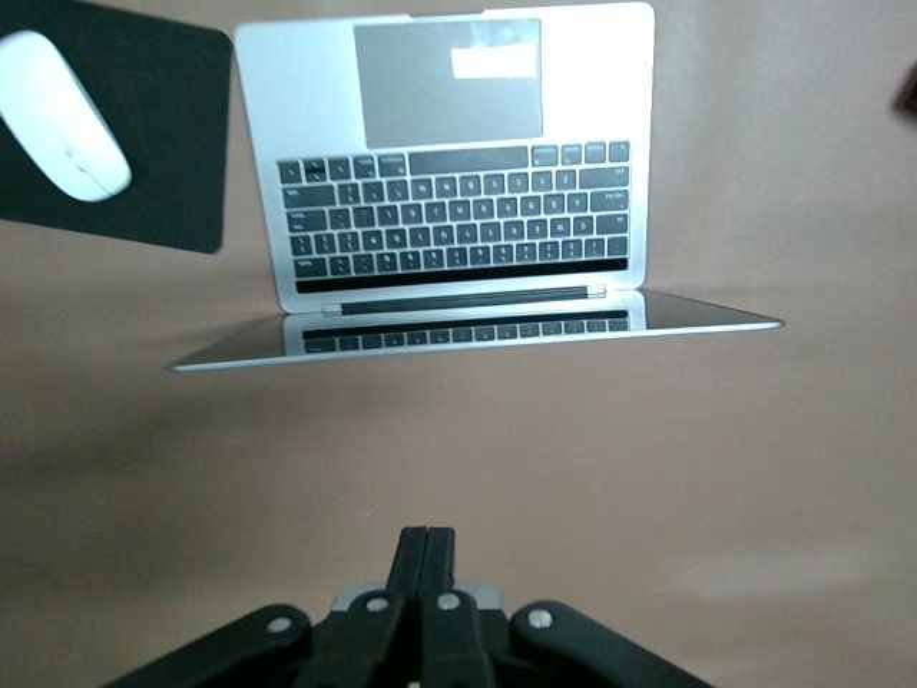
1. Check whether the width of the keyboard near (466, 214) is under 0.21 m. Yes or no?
yes
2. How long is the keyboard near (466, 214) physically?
0.272 m
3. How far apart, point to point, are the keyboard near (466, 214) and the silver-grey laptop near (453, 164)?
0.039 m
